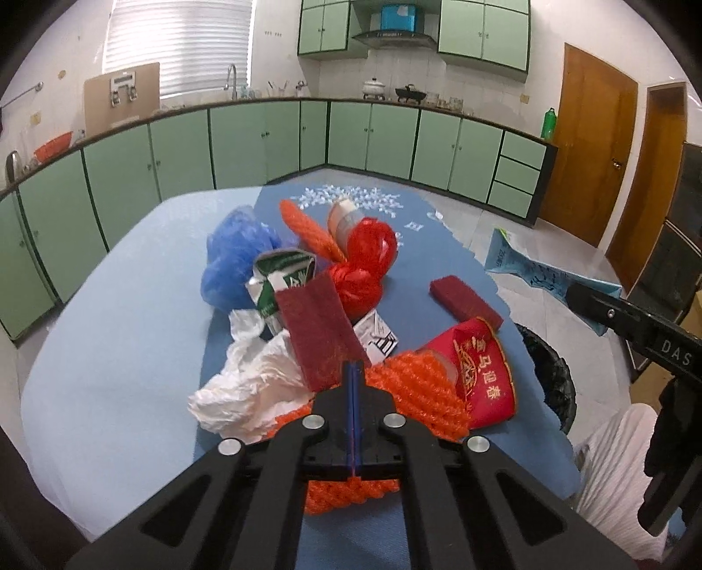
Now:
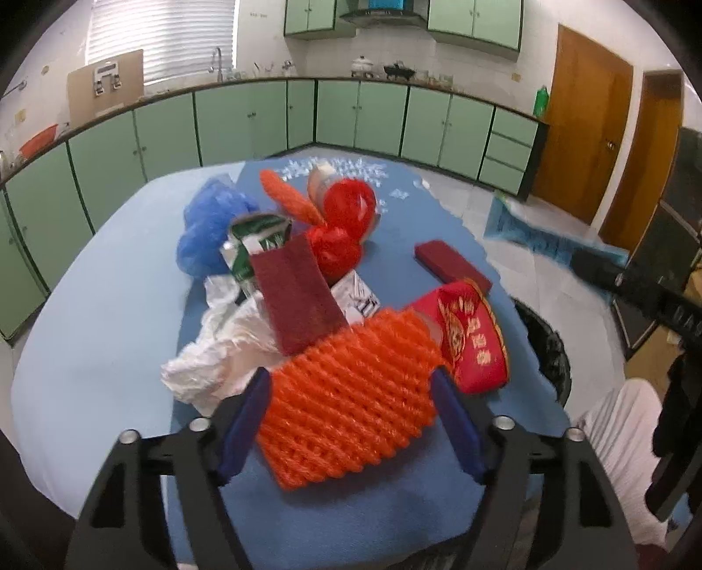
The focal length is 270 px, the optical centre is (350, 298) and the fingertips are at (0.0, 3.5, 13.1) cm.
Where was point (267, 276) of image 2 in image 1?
[293, 314]
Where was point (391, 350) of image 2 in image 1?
[411, 390]
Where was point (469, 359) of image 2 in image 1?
[480, 394]
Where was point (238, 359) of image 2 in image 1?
[265, 394]
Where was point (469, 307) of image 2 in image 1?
[481, 344]
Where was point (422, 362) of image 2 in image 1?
[439, 401]
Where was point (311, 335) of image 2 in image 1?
[336, 373]
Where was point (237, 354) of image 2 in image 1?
[265, 389]
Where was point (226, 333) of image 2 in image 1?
[254, 368]
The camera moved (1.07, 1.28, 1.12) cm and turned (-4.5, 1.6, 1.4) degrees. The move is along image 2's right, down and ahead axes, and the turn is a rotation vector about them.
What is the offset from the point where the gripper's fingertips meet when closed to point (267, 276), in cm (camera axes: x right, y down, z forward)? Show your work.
Same point in image 1: (293, 314)
Lens distortion: too large to triangulate
Estimated depth ~ 17.6 cm
Right of the camera ~ -5.6 cm
Down from the camera ~ -1.5 cm
From the fingertips = (right, down, depth) - fingertips = (-5.6, -1.5, 17.6) - (0.0, 3.5, 13.1) = (-5.6, -5.0, 4.5) cm
Between the fingers? no
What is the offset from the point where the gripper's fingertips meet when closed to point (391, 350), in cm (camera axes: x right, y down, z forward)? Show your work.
Same point in image 1: (411, 390)
Lens distortion: too large to triangulate
Estimated depth ~ 13.8 cm
Right of the camera = (x - centre x) * depth / focal length = (391 - 350) * 13.8 / 270 = 2.1 cm
Down from the camera = (y - centre y) * depth / focal length = (350 - 298) * 13.8 / 270 = 2.7 cm
From the fingertips = (right, down, depth) - fingertips = (2.1, 2.7, 13.8) - (0.0, 3.5, 13.1) = (2.1, -0.8, 0.7) cm
Between the fingers? maybe
